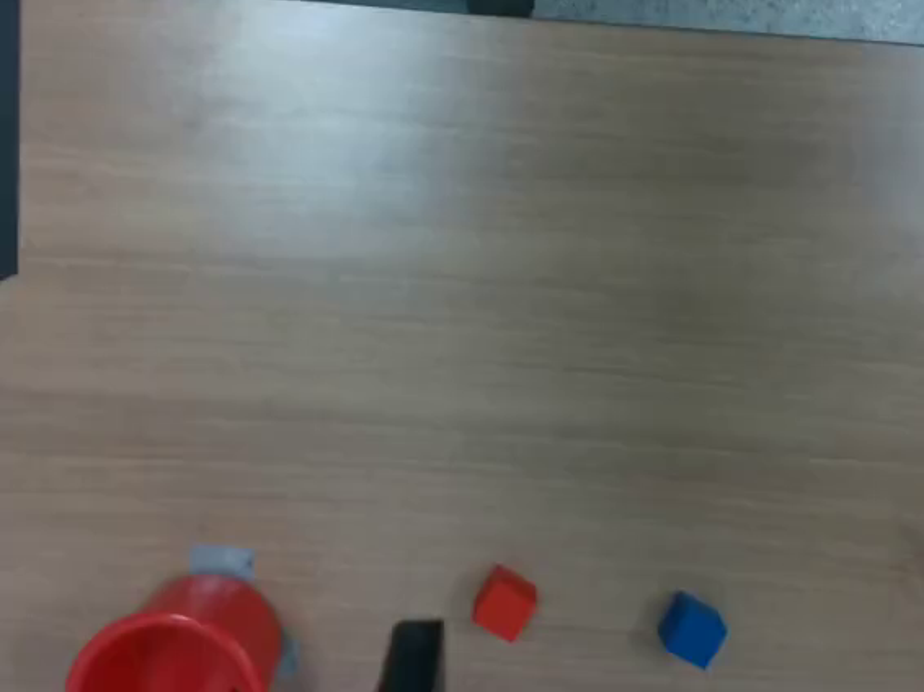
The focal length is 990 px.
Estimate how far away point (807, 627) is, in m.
0.557
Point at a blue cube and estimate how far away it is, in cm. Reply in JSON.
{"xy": [691, 630], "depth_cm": 52.8}
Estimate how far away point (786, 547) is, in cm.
55.2
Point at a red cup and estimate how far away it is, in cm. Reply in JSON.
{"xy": [190, 650], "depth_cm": 54.5}
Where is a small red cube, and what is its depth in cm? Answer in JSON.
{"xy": [506, 603], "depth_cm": 52.4}
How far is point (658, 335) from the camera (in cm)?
53.7
